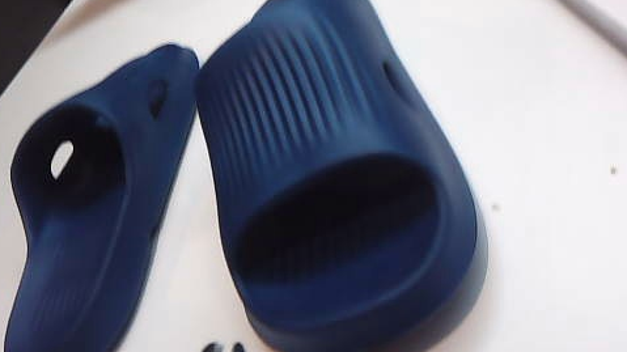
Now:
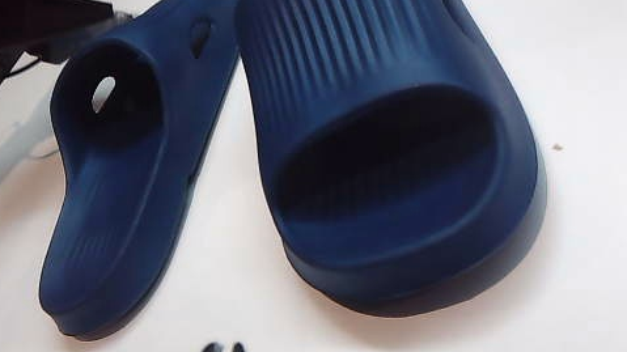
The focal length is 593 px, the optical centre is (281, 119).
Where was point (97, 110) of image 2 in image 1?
[56, 173]
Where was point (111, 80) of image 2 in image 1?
[70, 144]
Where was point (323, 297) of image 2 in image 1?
out of view
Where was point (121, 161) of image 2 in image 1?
[83, 229]
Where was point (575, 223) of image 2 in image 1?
[512, 278]
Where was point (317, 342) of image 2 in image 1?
out of view
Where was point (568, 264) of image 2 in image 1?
[507, 318]
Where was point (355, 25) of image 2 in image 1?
[307, 98]
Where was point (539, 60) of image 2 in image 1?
[476, 126]
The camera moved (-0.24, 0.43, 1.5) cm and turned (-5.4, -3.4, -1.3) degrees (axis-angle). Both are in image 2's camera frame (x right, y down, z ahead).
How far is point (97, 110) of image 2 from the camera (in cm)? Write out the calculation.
Match in image 1: (56, 173)
Lens distortion: small
Corrected for the turn = (56, 173) rotated by (5.4, 3.4, 1.3) degrees = (96, 112)
Disparity in y = 112 − 110 = 2 px, too small to triangulate
Depth by eye ≈ 43.4 cm
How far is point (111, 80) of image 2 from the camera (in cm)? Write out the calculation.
Match in image 1: (70, 144)
Lens distortion: small
Corrected for the turn = (70, 144) rotated by (5.4, 3.4, 1.3) degrees = (109, 84)
Disparity in y = 84 − 80 = 4 px, too small to triangulate
Depth by eye ≈ 44.7 cm
